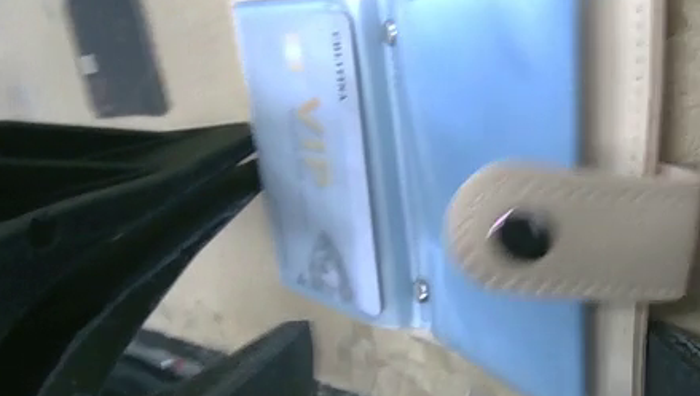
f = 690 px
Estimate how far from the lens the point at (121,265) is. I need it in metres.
0.211 metres

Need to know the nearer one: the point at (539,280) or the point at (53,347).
The point at (539,280)

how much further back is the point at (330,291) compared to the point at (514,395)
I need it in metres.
0.038 metres

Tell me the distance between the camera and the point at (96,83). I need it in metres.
0.365 metres

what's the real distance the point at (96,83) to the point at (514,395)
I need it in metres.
0.268 metres

